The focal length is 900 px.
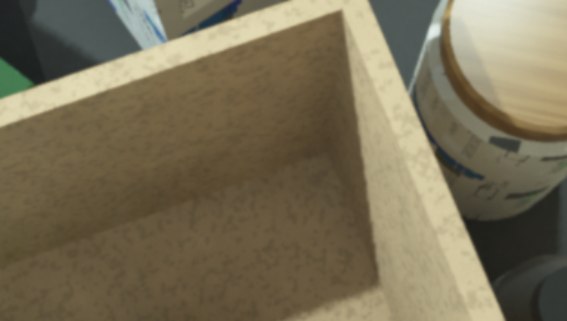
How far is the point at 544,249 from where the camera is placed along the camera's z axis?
0.443 meters

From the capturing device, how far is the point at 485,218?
0.437m

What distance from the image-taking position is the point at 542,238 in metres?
0.444

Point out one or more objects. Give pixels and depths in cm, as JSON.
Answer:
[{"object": "jar", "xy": [530, 71], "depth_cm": 32.1}]

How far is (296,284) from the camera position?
17.21 inches

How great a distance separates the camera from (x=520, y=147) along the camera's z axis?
0.332 meters

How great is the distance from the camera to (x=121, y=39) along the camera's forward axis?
0.477 meters

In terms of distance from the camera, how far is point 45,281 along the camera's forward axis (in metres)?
0.439
